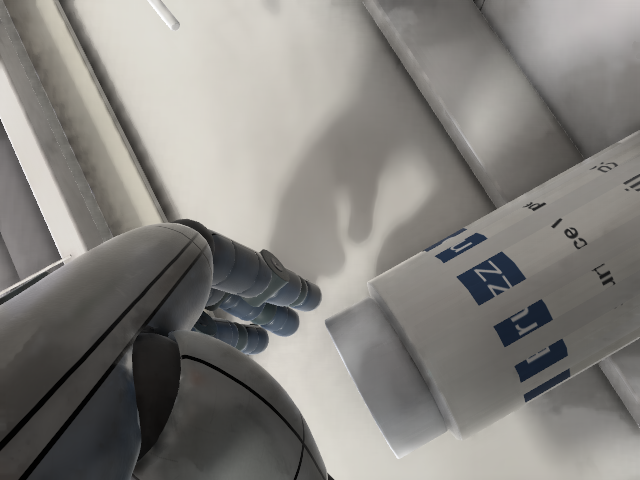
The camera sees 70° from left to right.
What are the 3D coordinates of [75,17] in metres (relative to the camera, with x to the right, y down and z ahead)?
(-0.160, -0.146, 0.298)

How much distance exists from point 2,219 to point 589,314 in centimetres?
27.2

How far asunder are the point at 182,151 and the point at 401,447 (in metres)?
0.206

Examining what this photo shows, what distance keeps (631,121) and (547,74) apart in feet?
0.174

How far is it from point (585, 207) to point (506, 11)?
137 millimetres

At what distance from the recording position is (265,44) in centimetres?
28.8

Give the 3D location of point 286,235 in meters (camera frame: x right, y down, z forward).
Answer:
(-0.020, -0.003, 0.265)

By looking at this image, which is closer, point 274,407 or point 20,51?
point 274,407

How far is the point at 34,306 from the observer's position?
0.237 ft

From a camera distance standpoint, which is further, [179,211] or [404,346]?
[179,211]

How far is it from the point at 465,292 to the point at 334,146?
0.143 meters

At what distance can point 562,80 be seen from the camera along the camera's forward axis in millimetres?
233

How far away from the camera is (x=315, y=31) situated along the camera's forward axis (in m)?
0.287

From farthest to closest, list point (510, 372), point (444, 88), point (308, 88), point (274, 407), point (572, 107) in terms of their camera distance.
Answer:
point (308, 88) → point (444, 88) → point (572, 107) → point (510, 372) → point (274, 407)

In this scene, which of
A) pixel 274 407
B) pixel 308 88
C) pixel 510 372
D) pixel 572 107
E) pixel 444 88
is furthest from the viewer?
pixel 308 88

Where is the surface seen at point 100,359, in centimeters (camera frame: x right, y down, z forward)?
(-3.3, 1.8, 6.9)

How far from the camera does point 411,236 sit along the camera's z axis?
10.29 inches

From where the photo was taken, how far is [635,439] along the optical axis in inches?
9.32

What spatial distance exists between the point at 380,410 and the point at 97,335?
0.365 feet

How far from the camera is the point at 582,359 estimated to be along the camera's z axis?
0.162 meters

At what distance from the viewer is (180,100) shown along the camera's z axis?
0.284 metres

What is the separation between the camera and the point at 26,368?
2.39 inches

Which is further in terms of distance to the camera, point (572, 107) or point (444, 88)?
point (444, 88)
